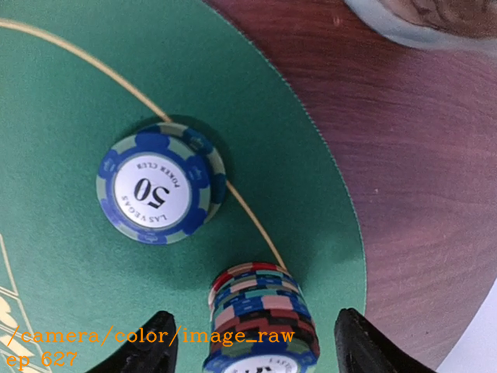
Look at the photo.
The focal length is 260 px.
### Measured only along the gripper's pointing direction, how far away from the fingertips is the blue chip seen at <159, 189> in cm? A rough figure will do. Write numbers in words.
One centimetre

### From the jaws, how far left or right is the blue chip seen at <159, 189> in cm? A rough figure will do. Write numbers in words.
Left: three centimetres

